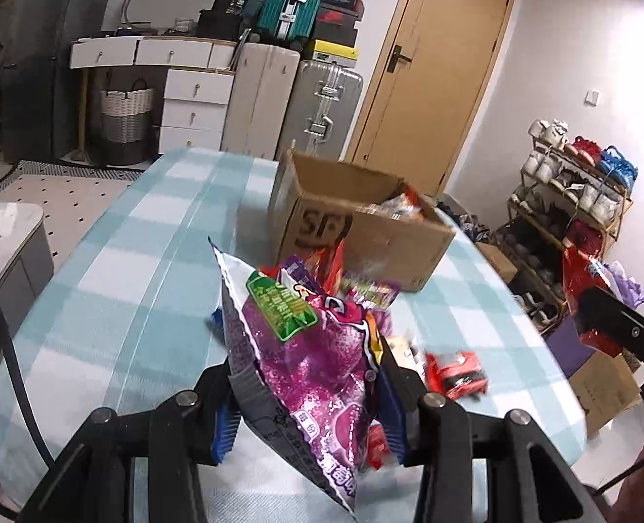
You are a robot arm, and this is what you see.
Input: Would you say the purple snack bag seen at (309, 352) lies more than 1.9 in from where the camera is? True or false?
Output: True.
Input: How far back from the lens is the red pack seen at (457, 372) in inches?
Output: Approx. 11.6 in.
Input: Is the blue-and-white checked cloth seen at (135, 270) farther from the camera than the door seen at (436, 67), or is it the other way around?
Output: The door.
Input: Hey, which is nearer the camera, the open cardboard box seen at (357, 222) or the spot at pixel (387, 39)?
Output: The open cardboard box seen at (357, 222).
Input: Can you measure the purple snack bag seen at (309, 352) to the blue-and-white checked cloth seen at (135, 270) in inches?
Output: Approx. 12.3 in.
Input: What's the depth to the spot at pixel (325, 277) in inches?
Output: Approx. 12.2 in.
